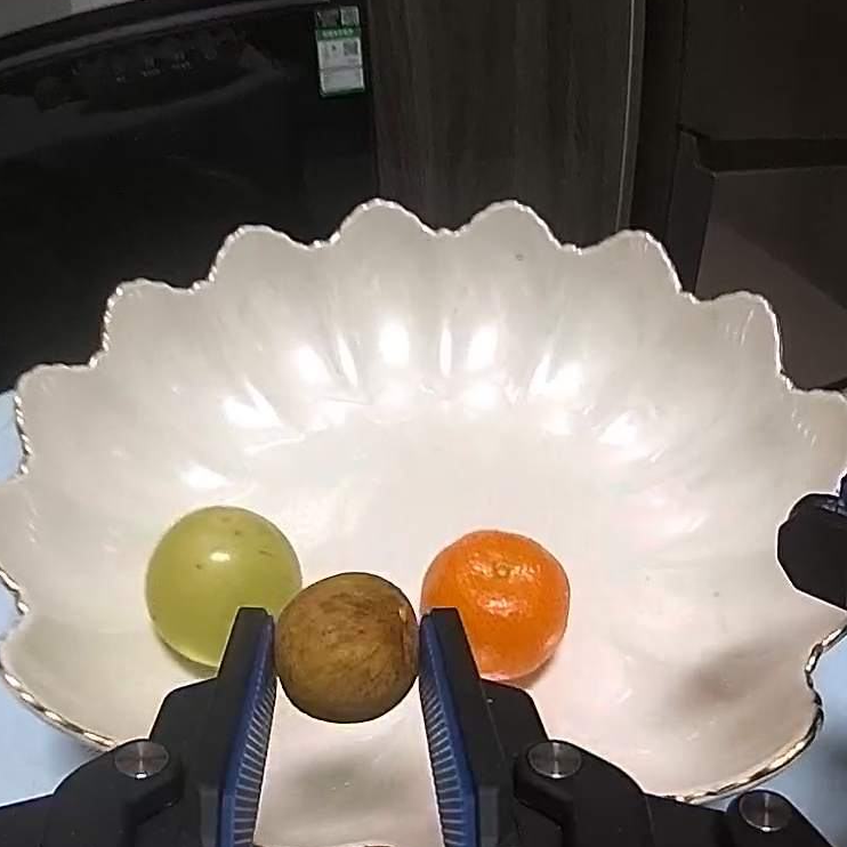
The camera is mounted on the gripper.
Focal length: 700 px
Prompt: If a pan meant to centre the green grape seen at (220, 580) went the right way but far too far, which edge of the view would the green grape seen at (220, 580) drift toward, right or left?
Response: right

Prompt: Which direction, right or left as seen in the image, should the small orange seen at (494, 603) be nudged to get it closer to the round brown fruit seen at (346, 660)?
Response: left

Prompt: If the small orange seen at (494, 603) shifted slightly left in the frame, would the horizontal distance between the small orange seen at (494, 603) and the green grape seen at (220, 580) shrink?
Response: yes

